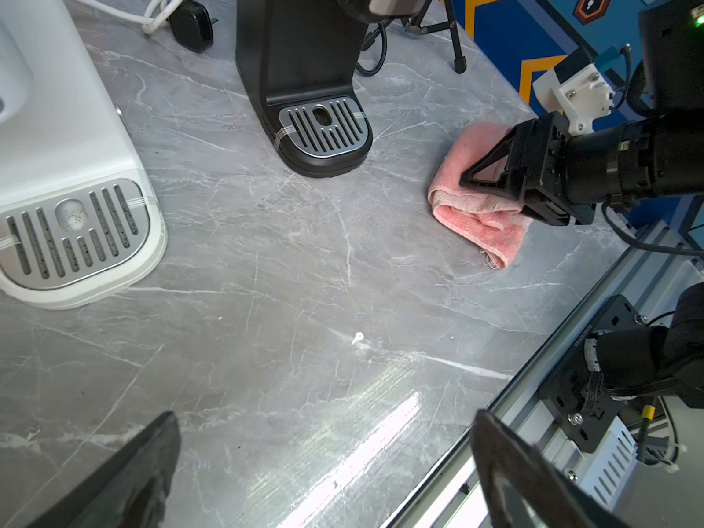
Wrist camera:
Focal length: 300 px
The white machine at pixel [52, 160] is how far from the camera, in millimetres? Around 197 mm.
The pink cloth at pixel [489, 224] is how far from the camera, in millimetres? Around 353 mm.
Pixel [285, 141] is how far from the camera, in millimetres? Around 305 mm.
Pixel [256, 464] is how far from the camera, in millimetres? Around 223 mm.
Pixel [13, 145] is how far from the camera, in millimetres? Around 173 mm.
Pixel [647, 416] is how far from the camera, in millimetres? Around 363 mm.
